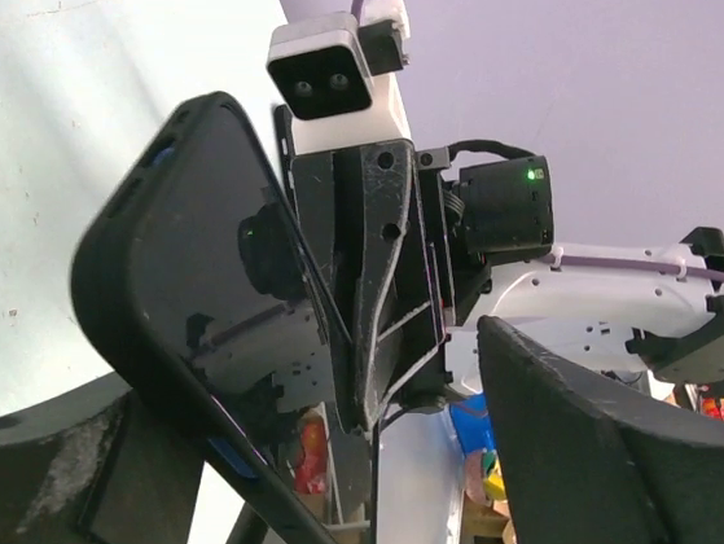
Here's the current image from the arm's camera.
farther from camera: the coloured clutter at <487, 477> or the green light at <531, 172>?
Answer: the coloured clutter
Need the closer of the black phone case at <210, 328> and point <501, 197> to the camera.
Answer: the black phone case at <210, 328>
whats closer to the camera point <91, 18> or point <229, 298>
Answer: point <229, 298>
